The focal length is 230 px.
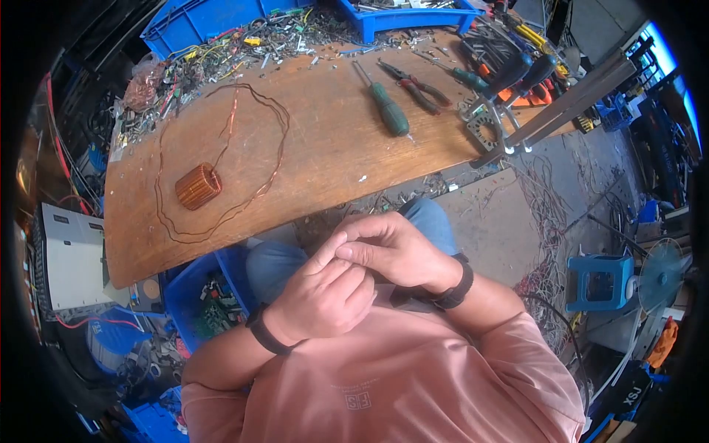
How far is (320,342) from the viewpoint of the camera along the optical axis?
0.255m

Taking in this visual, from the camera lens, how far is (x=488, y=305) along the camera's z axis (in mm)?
264

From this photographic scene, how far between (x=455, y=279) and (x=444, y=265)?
0.087 feet

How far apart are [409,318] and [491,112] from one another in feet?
1.105

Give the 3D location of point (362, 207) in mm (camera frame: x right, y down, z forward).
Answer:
(8, -42, 1085)

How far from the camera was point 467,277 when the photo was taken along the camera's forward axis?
0.243 m

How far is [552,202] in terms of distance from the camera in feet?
3.542

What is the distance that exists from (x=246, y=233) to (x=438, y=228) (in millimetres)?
425

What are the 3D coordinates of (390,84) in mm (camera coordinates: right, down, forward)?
(55, -245, 371)

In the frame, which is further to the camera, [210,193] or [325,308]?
[210,193]

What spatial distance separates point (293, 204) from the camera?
33.6 centimetres

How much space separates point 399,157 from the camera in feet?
1.159

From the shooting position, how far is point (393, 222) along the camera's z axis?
8.63 inches

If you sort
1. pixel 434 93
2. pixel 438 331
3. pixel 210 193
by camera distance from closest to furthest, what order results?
pixel 438 331
pixel 210 193
pixel 434 93

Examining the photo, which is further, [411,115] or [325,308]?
[411,115]

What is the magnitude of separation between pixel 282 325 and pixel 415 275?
152 mm

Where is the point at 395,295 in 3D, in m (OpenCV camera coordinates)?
(0.043, 0.100, 0.273)

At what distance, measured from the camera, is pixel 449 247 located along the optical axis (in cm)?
51.7

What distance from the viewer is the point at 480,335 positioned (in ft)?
0.902

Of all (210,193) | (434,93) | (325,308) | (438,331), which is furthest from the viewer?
(434,93)

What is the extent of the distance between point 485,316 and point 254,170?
16.50 inches

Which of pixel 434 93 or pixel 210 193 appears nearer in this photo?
pixel 210 193

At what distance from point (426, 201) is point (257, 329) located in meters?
0.507
